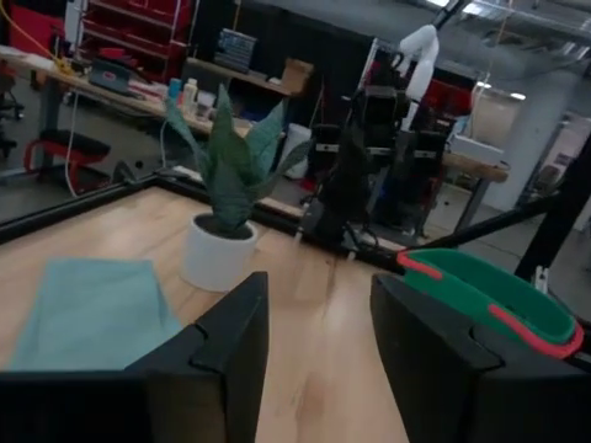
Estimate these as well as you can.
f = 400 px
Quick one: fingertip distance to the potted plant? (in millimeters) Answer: 360
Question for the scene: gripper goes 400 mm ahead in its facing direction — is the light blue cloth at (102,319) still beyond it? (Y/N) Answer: N
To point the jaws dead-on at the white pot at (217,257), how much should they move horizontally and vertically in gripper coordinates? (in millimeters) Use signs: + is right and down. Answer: -96, 152
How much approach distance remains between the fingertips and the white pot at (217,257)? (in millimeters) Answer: 356
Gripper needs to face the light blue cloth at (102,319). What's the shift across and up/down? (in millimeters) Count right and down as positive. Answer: -189, 162
